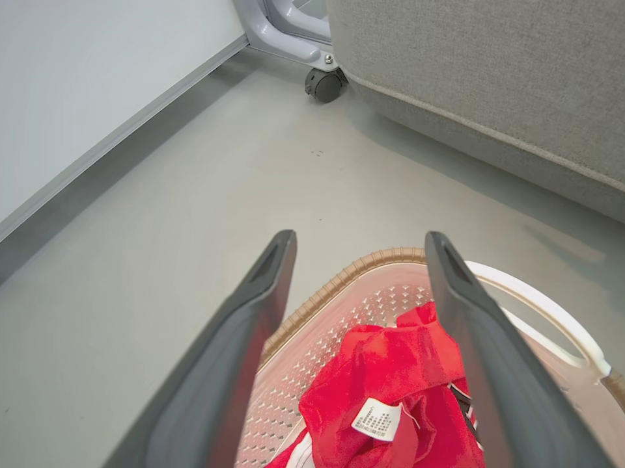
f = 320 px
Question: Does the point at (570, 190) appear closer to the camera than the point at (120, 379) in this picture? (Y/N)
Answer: Y.

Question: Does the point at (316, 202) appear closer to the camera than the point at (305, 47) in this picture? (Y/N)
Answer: Y.

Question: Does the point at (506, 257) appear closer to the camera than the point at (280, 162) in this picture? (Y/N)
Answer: Y.

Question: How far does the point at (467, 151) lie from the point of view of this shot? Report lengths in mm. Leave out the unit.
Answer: 380

